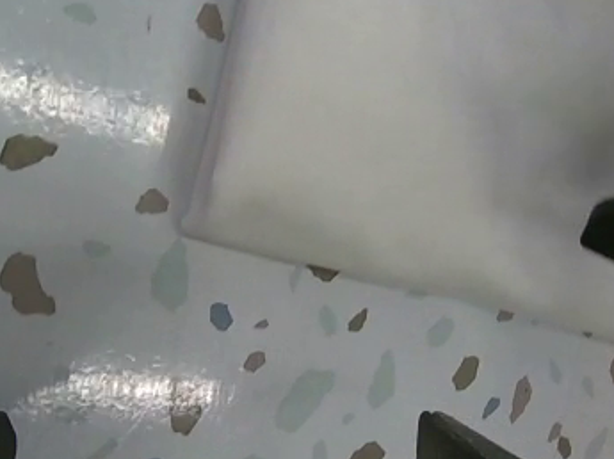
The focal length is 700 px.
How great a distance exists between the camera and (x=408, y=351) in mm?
265

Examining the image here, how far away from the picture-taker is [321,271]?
23.9 centimetres

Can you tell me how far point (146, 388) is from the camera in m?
0.204

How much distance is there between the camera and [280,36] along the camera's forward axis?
0.639 feet

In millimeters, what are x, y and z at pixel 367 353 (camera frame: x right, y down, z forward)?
(22, 45, 253)

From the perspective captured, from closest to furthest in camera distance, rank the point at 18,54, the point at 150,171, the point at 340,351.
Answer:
the point at 18,54 < the point at 150,171 < the point at 340,351

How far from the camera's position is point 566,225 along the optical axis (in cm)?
26.3

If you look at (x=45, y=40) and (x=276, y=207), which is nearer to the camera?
(x=45, y=40)

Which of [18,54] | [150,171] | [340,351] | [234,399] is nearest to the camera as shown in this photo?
[18,54]

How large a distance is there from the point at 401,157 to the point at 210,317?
7.7cm

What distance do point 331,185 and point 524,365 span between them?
14.9 cm

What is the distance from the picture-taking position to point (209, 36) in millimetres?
209

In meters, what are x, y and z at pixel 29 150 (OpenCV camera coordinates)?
(-0.073, -0.021, 0.181)

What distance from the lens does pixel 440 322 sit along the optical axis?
273 mm

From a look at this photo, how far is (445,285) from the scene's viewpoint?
0.244m

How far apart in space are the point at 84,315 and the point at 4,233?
0.032m

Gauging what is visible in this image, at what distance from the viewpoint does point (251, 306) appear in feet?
0.734

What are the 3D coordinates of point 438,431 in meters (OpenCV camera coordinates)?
(0.025, 0.038, 0.129)

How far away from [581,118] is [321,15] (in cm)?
11.8

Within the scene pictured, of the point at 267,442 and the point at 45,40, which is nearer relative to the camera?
the point at 45,40

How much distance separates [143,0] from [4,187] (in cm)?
6.4

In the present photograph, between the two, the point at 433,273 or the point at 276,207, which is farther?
the point at 433,273

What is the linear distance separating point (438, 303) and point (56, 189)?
0.498 ft
